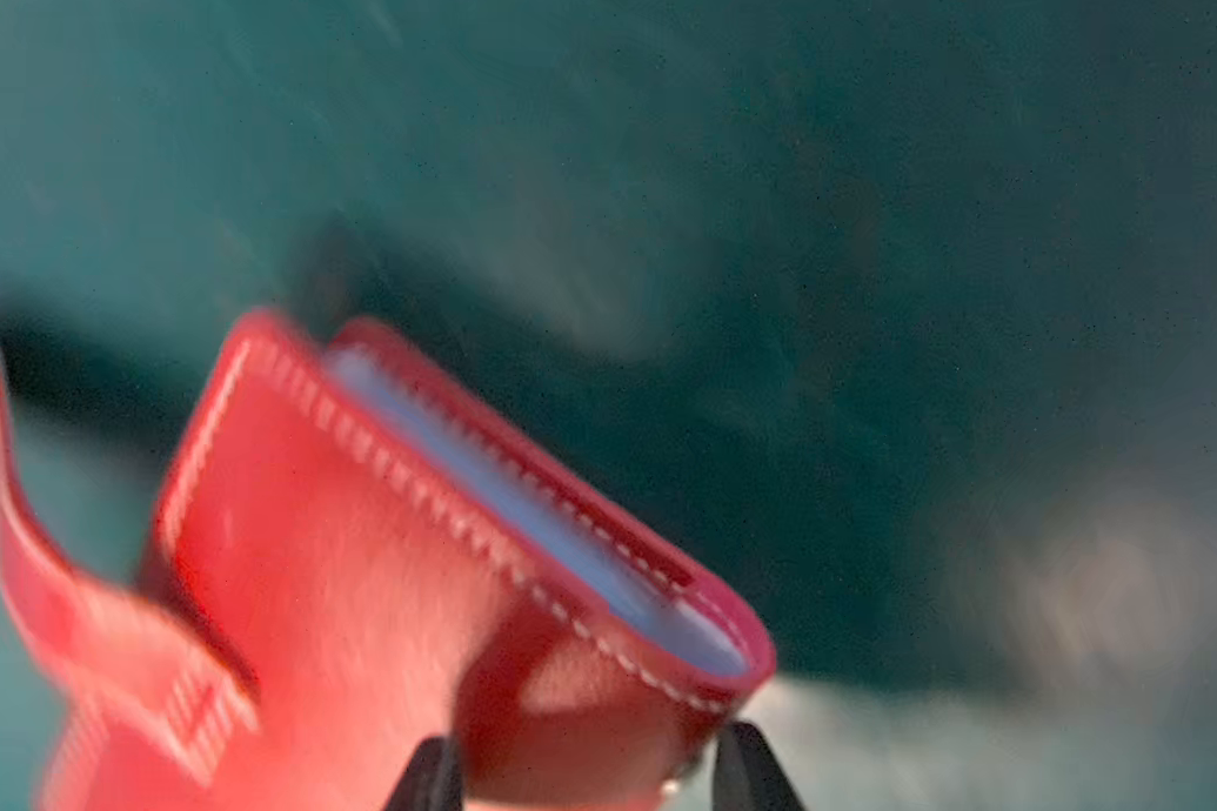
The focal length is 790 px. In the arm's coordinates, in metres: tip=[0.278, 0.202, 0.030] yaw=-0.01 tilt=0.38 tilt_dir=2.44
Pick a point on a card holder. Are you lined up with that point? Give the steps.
Card holder: at (352, 578)
Spot straight below the gripper: (592, 804)
Error right in the picture ≈ -0.028 m
Error up in the picture ≈ 0.025 m
Picture right, in the arm's axes = (cos(yaw), sin(yaw)) = (cos(-0.01), sin(-0.01)) = (1.000, -0.010)
Picture up, in the arm's axes = (-sin(yaw), cos(yaw)) = (0.010, 1.000)
Move = error right × picture right + error up × picture up = -0.028 × (1.000, -0.010) + 0.025 × (0.010, 1.000) = (-0.028, 0.025) m
New position = tip + move = (0.278, 0.202) + (-0.028, 0.025) = (0.250, 0.227) m
Distance to move = √((-0.028)² + 0.025²) = 0.038 m
Lined up (within 0.02 m)? 0.038 ≥ 0.02, so no
